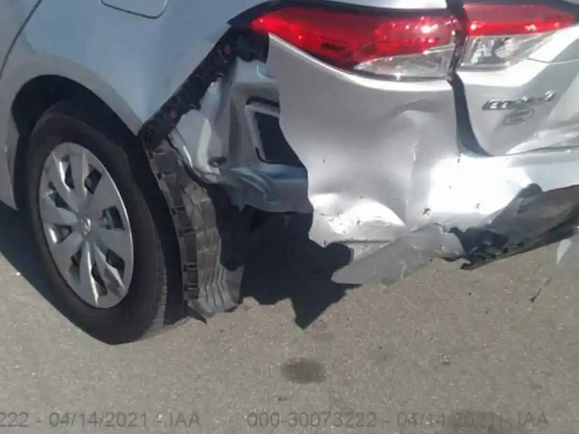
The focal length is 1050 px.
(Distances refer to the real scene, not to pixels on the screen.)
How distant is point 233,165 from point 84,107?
581 millimetres

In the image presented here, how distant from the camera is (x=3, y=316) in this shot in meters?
3.42

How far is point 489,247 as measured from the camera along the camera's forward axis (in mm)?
2610

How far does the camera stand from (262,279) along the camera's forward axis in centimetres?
369

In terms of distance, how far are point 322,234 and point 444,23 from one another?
1.90 feet

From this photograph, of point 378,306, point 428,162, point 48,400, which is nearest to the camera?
point 428,162

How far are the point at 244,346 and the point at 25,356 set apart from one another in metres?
0.68

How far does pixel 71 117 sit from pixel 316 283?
1104mm

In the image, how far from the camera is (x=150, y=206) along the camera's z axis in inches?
115

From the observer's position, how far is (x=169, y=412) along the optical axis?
302 cm

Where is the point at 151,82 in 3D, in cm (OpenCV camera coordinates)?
(-37, -35, 273)

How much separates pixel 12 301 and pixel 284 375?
0.98m

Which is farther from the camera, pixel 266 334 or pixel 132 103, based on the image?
pixel 266 334

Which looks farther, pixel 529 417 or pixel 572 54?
pixel 529 417

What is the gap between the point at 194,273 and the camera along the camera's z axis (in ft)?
9.54

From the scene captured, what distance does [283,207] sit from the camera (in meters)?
2.66

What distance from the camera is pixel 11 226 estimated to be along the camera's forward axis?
399 cm

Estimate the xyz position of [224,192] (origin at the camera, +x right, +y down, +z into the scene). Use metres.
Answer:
(-0.18, -0.07, 2.82)

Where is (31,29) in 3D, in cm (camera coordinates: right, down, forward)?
(-77, -56, 306)

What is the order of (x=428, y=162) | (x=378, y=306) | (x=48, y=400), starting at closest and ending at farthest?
(x=428, y=162) < (x=48, y=400) < (x=378, y=306)

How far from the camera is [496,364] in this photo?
3.30 meters

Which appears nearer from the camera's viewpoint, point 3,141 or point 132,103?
point 132,103

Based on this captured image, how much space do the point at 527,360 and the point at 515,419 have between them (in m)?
0.30
